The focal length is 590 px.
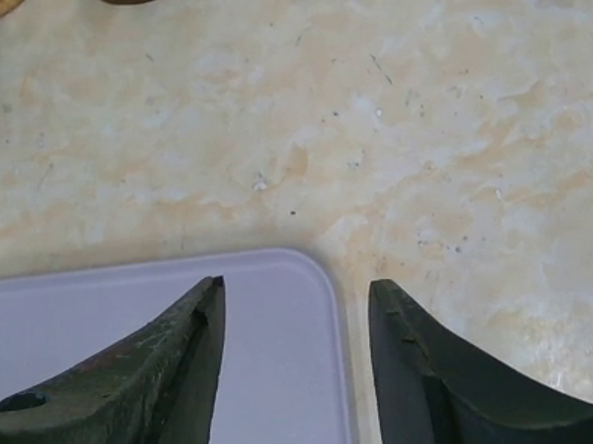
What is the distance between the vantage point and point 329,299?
331mm

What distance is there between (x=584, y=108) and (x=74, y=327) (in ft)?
1.069

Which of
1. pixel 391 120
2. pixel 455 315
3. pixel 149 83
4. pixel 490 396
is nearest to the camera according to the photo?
pixel 490 396

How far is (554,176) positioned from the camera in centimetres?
32.4

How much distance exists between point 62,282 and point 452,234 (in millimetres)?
236

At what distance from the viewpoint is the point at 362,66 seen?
35.9 cm

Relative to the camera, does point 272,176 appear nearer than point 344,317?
No

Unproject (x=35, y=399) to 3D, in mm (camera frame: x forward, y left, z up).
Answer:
(79, 35, -24)

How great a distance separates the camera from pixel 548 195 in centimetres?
32.2

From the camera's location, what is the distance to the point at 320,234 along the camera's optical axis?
0.343 meters

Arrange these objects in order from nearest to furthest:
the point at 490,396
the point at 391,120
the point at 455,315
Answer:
the point at 490,396, the point at 455,315, the point at 391,120

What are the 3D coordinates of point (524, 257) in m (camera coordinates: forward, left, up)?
(0.318, -0.125, -0.019)

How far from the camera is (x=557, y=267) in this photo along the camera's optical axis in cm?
31.4

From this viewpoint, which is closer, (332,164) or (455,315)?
(455,315)

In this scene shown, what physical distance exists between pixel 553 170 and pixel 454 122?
0.062 metres

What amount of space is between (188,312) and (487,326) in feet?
0.767

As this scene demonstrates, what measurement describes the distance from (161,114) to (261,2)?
0.322ft

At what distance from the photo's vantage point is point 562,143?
32.7 cm

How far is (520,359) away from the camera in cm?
30.8

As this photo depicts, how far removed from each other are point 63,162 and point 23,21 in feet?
0.374

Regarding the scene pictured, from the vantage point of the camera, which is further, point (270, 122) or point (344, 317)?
point (270, 122)

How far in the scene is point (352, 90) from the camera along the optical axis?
35.7 cm

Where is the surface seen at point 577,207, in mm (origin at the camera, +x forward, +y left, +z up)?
(318, -154, 8)
